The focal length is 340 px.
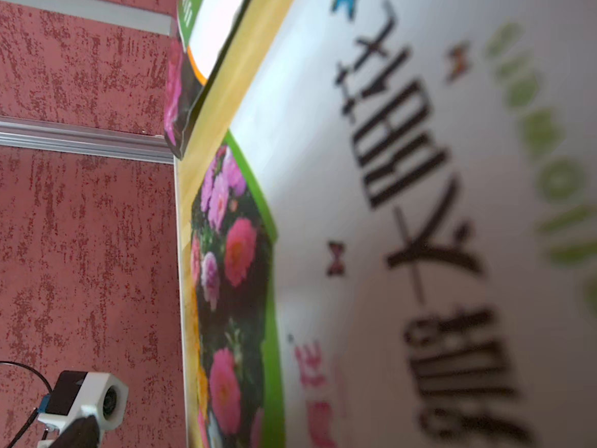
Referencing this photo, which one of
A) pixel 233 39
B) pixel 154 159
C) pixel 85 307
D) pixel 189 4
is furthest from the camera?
pixel 154 159

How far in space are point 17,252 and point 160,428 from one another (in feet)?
1.11

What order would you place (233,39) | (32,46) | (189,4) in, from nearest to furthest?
1. (233,39)
2. (189,4)
3. (32,46)

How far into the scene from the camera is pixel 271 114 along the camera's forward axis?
0.08 m

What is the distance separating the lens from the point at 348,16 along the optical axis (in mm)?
60

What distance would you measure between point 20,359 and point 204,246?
494 millimetres

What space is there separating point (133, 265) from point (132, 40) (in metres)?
0.32

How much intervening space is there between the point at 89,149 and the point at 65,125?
2.09 inches

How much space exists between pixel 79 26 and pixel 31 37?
0.07 meters

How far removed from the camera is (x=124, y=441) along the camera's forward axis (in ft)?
1.46

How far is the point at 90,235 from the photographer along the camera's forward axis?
0.52 meters

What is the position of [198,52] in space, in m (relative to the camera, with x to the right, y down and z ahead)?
(-0.034, -0.053, 0.113)

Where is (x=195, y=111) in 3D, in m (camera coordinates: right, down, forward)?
(-0.038, -0.038, 0.121)

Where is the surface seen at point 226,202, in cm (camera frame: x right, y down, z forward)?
(-2.1, -0.6, 9.6)

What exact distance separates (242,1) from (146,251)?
21.23 inches

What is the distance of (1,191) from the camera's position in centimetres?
46.1

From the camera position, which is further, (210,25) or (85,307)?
(85,307)

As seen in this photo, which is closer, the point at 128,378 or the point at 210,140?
the point at 210,140

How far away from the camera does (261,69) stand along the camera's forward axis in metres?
0.08

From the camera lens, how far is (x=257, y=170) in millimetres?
82

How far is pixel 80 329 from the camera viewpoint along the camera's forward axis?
1.509 ft

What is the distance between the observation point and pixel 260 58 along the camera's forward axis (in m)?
0.08
